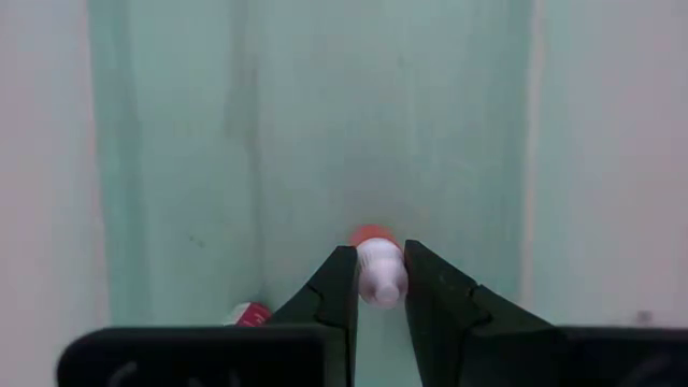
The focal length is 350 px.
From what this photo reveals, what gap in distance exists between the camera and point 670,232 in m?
0.126

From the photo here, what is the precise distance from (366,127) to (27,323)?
6.00 inches

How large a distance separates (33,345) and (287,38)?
0.155m

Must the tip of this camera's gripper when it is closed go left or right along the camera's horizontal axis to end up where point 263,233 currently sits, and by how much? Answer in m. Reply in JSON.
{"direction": "left", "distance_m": 0.042}

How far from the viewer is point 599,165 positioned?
0.126 metres

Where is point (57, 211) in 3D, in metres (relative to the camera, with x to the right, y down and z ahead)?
(-0.110, 0.006, 0.132)

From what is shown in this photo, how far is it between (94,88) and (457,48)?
0.136 metres

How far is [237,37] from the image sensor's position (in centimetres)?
12.7

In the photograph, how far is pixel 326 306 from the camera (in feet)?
0.211

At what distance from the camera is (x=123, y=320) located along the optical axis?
0.135 meters

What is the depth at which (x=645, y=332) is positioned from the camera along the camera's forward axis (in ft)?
0.117

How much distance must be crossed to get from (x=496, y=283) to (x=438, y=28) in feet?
0.315

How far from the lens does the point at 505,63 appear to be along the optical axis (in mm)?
125

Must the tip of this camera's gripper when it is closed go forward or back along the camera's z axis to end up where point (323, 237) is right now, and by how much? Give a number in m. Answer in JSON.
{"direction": "forward", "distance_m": 0.022}

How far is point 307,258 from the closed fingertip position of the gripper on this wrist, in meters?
0.034

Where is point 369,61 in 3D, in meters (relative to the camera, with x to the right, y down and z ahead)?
(0.008, -0.048, 0.126)

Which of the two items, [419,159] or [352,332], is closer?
[352,332]

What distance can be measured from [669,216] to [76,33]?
22.9cm

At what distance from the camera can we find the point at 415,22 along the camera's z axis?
125mm

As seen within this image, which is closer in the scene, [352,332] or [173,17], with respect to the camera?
[352,332]

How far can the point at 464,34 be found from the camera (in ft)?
0.410

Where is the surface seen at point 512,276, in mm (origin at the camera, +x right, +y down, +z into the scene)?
(62, 30, 129)

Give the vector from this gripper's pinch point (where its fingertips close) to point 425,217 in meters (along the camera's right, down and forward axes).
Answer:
(0.019, -0.010, 0.020)

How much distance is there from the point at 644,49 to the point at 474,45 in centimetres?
6.0

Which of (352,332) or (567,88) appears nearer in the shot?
(352,332)
